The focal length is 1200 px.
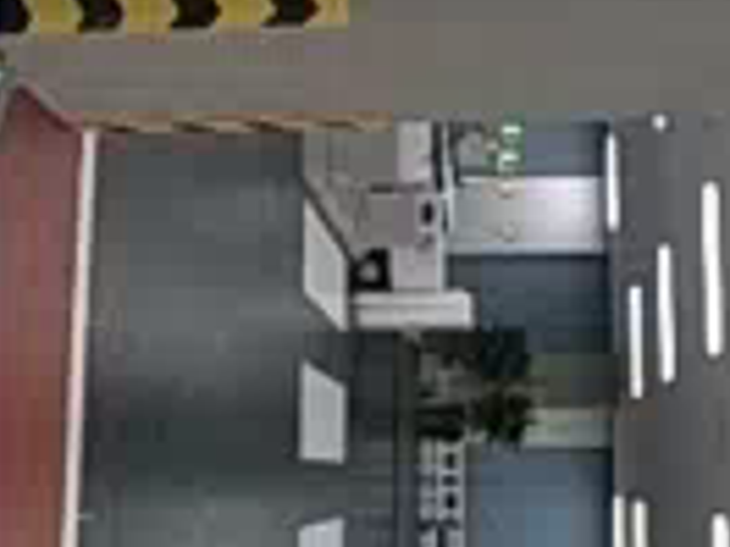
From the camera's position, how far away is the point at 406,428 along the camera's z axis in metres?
11.642

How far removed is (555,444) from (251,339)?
6.654 metres

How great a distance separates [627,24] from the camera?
2.340 m

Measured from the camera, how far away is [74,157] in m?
3.130

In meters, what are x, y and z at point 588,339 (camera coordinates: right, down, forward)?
(2.136, 0.637, 11.551)

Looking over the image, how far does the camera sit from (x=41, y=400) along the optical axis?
9.740 feet

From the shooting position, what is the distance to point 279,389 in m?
6.038

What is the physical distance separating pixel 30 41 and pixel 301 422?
4.582 m

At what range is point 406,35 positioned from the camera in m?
2.397

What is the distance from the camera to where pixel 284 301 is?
630.7 centimetres

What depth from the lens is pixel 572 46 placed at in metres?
2.447

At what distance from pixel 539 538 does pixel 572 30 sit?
9.650 metres

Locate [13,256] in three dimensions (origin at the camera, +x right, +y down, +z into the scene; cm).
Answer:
(-82.5, -3.9, 280.3)

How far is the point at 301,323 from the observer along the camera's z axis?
6.841 m

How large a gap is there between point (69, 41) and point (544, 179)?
9789 millimetres

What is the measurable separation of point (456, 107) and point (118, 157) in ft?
3.961

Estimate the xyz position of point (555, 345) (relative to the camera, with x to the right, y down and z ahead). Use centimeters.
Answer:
(182.2, 69.2, 1157.5)
